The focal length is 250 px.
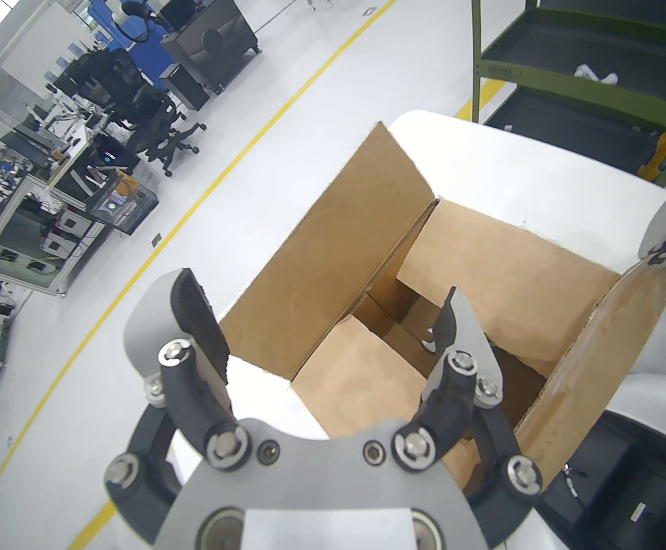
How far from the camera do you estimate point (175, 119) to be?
260.5 cm

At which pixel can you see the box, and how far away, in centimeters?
(333,260), 27.8 centimeters

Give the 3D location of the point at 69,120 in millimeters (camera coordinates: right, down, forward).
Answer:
(-4333, -2668, 3814)

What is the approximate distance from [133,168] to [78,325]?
2139 mm

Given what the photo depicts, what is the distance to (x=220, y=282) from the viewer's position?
1.606 metres

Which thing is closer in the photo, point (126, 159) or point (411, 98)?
point (411, 98)

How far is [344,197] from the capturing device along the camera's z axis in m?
0.256

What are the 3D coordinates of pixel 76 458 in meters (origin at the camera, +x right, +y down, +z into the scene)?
(-1.751, 1.275, 1.566)

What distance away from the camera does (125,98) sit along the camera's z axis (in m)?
2.315

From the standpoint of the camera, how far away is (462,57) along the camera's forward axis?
1.481 metres

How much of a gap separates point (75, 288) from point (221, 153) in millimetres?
2158

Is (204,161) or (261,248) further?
(204,161)

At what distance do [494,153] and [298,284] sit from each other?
0.497m

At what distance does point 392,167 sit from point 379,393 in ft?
0.780

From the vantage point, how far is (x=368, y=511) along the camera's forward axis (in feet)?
0.167

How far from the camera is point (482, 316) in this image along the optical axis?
24.7cm

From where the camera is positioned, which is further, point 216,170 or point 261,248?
point 216,170

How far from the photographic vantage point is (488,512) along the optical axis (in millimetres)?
60
